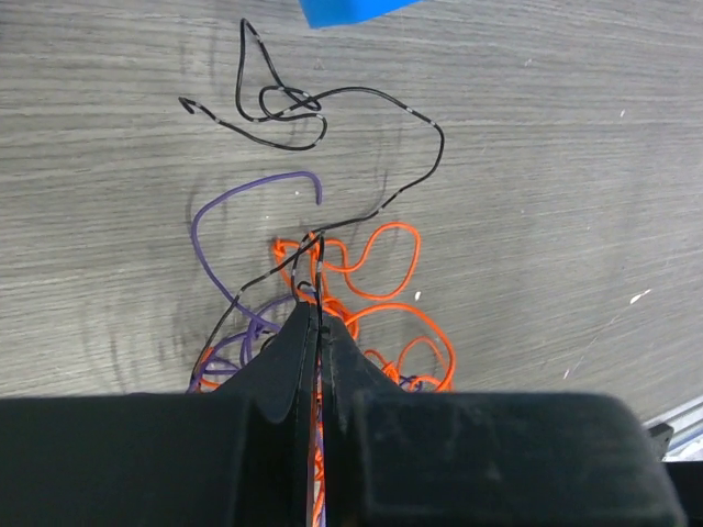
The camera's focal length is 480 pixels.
point (600, 179) or point (665, 329) farther away: point (665, 329)
farther from camera (point (266, 202) vs point (677, 51)): point (677, 51)
camera depth of point (501, 328): 12.3 inches
farthest of point (235, 22) and point (164, 369): point (164, 369)
line length point (164, 369) to point (266, 202): 3.3 inches
